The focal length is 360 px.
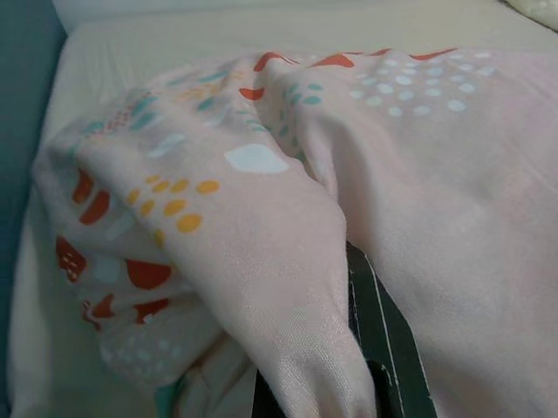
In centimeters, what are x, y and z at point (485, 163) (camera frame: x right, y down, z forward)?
(6.6, -1.5, 11.5)

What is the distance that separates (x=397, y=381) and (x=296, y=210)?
0.041 meters

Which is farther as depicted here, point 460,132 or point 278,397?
point 460,132

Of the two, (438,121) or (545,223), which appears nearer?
(545,223)

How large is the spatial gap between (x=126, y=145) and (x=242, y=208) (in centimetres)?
8.2

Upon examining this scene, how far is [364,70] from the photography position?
164mm

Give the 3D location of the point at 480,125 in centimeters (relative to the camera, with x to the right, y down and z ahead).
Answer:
(7.0, -3.0, 12.5)

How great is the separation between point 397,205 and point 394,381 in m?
0.051

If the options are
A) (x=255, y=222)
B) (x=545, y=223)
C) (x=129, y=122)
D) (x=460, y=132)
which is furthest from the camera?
(x=129, y=122)

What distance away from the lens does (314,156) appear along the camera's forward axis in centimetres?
11.6

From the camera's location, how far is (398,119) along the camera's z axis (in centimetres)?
13.4

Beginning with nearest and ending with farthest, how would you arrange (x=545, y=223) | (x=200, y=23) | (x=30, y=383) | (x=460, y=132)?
(x=545, y=223)
(x=460, y=132)
(x=30, y=383)
(x=200, y=23)

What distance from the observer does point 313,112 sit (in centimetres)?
12.6

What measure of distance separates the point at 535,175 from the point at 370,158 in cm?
5.2

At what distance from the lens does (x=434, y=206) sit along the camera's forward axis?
10.4cm

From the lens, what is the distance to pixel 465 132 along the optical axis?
0.125 metres

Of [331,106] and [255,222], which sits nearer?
[255,222]

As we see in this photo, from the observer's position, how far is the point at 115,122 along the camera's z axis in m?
0.170

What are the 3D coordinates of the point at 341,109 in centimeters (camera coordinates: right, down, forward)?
(2.1, -3.6, 12.8)

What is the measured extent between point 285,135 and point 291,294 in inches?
3.05

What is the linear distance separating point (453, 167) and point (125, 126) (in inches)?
5.33

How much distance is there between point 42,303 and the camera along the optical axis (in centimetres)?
31.4

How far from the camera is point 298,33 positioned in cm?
84.7
